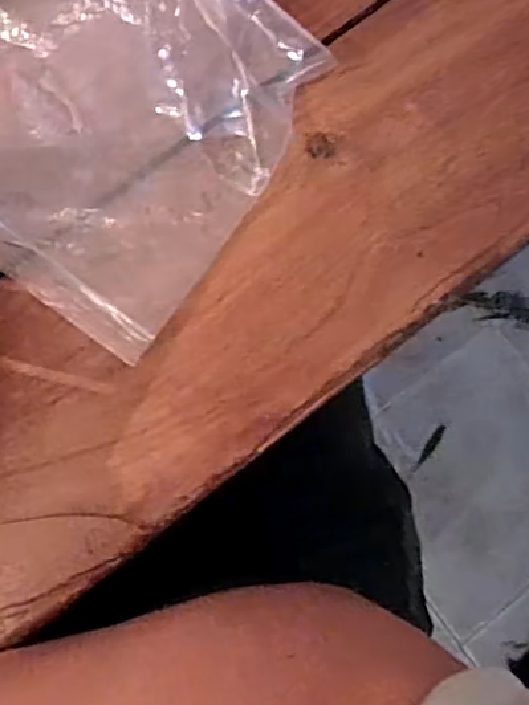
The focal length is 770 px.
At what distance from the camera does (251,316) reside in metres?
0.292

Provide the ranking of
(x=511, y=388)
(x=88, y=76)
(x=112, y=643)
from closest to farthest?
(x=112, y=643) < (x=88, y=76) < (x=511, y=388)

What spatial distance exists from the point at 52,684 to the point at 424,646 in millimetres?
133

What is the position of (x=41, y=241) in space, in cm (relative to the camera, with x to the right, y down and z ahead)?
(-8.1, -4.0, 27.5)

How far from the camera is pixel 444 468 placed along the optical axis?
104.6 centimetres

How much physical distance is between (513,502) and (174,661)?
2.863ft

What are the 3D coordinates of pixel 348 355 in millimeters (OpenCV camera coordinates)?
(31, 1, 295)

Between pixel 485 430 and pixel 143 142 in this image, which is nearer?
pixel 143 142

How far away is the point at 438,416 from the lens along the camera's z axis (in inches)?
41.32

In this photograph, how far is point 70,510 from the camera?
0.908ft

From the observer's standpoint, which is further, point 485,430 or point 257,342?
point 485,430

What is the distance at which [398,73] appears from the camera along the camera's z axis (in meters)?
0.300

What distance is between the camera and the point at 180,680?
0.253m

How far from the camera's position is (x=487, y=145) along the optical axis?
1.009 feet

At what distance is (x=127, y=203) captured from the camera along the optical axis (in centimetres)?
28.4

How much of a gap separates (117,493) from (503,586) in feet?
2.890

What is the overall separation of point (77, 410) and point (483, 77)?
0.668 feet

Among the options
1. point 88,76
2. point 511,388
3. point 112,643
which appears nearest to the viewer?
point 112,643

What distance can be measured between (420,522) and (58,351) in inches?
33.24

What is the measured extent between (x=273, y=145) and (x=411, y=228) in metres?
0.063

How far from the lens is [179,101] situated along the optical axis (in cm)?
28.2

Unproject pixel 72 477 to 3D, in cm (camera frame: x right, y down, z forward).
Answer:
(-6.9, 4.4, 27.7)

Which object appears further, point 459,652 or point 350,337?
point 459,652
